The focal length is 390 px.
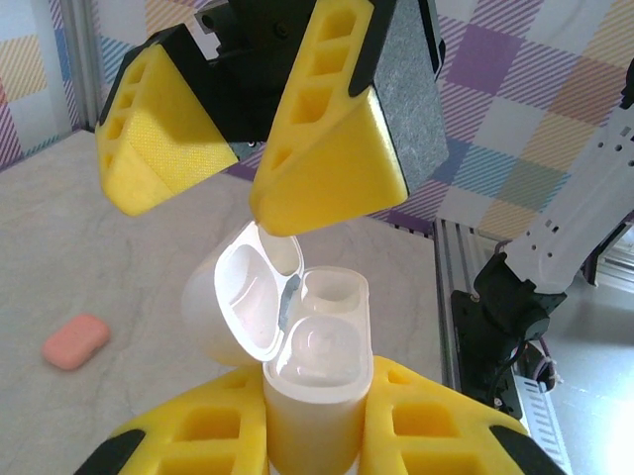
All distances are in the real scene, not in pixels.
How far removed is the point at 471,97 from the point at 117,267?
1.989ft

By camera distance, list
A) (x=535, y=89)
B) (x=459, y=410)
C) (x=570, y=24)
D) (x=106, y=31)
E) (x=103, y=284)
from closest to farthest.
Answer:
(x=459, y=410) → (x=103, y=284) → (x=570, y=24) → (x=535, y=89) → (x=106, y=31)

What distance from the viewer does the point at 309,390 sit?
0.221 feet

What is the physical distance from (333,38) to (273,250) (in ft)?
0.189

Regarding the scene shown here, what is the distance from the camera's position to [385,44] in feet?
0.275

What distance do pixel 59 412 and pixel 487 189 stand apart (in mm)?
727

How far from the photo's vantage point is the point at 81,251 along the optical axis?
0.512 metres

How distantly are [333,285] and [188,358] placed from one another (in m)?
0.375

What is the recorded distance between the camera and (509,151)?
0.687m

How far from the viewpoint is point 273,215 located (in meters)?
0.094

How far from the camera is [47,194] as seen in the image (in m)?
0.583

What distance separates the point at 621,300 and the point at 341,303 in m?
0.833

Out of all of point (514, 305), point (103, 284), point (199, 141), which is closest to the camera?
point (199, 141)

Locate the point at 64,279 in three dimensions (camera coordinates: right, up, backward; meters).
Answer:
(-0.302, -0.050, -0.472)

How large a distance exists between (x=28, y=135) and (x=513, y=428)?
2.703 ft

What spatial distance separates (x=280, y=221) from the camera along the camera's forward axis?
96mm

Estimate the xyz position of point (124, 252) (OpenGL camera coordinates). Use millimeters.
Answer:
(-255, -19, -527)

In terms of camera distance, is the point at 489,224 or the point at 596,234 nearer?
the point at 596,234

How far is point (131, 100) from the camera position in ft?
0.487

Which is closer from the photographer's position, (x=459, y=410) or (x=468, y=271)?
(x=459, y=410)

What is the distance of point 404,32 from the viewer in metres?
0.089

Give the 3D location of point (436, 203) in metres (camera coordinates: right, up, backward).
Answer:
(0.247, 0.070, -0.769)

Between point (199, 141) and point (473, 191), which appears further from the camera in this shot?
point (473, 191)
